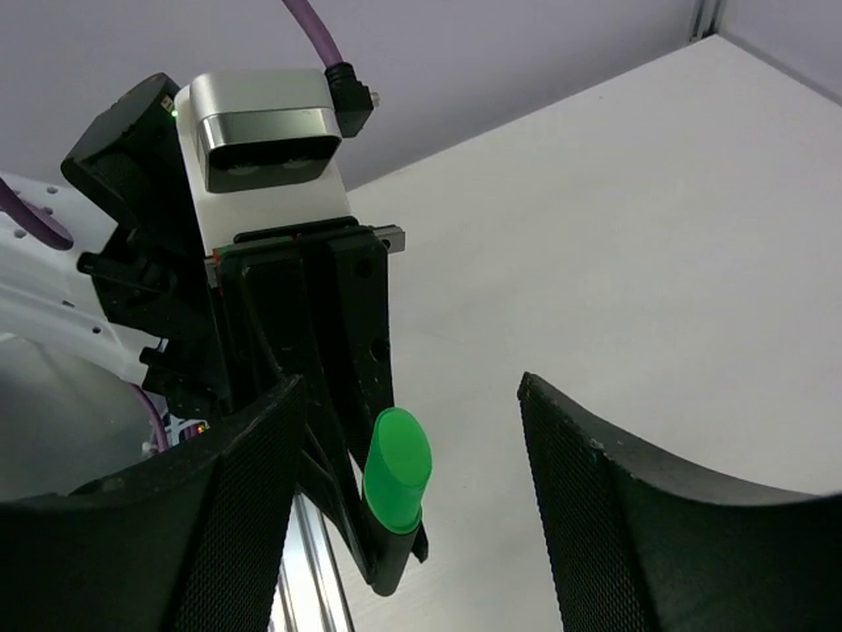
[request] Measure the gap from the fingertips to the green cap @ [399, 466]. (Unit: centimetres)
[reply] 2.2
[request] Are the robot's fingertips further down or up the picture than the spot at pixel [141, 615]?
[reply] up
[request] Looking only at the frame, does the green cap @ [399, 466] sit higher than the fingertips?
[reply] no
